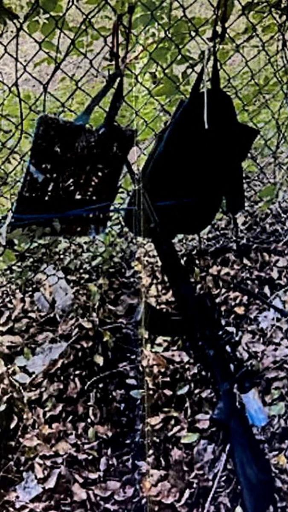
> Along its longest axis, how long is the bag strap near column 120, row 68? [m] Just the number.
0.33
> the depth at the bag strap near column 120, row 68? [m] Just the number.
2.81
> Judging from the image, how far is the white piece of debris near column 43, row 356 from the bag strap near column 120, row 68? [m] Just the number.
0.81
